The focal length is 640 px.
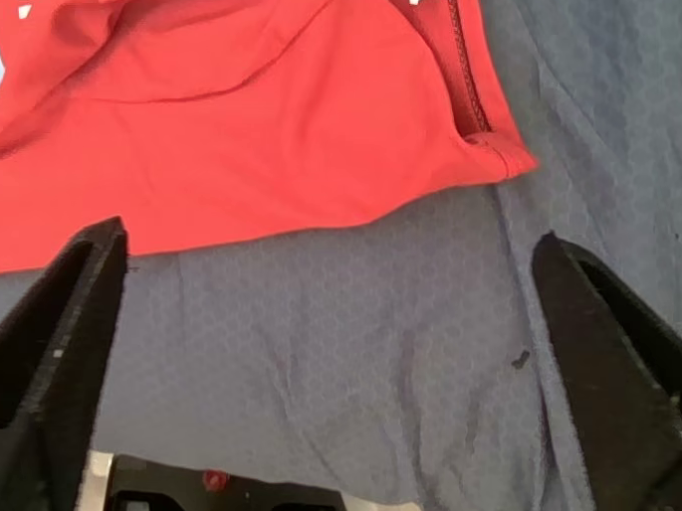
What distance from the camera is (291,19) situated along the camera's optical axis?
0.28 m

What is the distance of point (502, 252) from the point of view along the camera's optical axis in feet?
0.92

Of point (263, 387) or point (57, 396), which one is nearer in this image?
point (57, 396)

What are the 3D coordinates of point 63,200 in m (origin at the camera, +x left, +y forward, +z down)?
(0.145, 0.321, -0.029)

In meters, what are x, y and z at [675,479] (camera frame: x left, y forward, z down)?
(-0.039, 0.077, 0.026)

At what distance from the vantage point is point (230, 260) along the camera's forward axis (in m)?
0.31

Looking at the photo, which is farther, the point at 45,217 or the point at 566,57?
the point at 45,217

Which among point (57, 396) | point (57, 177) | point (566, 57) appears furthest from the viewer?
point (57, 177)

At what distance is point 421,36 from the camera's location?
0.27m

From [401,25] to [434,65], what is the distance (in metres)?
0.02

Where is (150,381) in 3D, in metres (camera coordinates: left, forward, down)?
(0.104, 0.338, 0.069)

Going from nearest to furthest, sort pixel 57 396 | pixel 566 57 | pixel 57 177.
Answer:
pixel 57 396 < pixel 566 57 < pixel 57 177

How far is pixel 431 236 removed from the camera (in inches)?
11.32

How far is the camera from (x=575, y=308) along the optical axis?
107 millimetres

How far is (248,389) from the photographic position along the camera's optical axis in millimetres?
325

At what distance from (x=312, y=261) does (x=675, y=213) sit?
0.15 metres

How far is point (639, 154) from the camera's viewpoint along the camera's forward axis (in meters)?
0.26

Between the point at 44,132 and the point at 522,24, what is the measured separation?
9.22 inches

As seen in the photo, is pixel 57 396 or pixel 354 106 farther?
pixel 354 106

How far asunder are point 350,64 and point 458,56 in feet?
0.14

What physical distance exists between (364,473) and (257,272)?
0.12 m

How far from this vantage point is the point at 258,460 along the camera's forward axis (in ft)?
1.14

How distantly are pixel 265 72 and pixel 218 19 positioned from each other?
0.03 m
